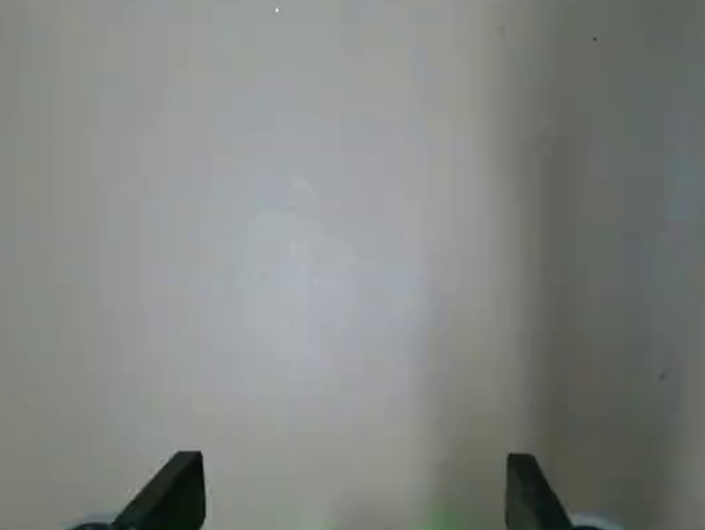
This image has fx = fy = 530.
Q1. What's the camera depth reading for the spot at <547, 246> (cm)?
A1. 58.2 cm

Q2. Compute the depth of the spot at <674, 349> in camera coordinates. Give it in cm.
A2. 58.8 cm

Q3. What's the length of the vector from the spot at <516, 178> to the spot at <322, 157> (cm)?
A3. 21.6 cm

Q4. Can you tell how far the spot at <516, 178> is from the camera (cm)?
A4. 57.2 cm

Q5. Estimate depth: the spot at <407, 258>. Give it in cm.
A5. 60.1 cm

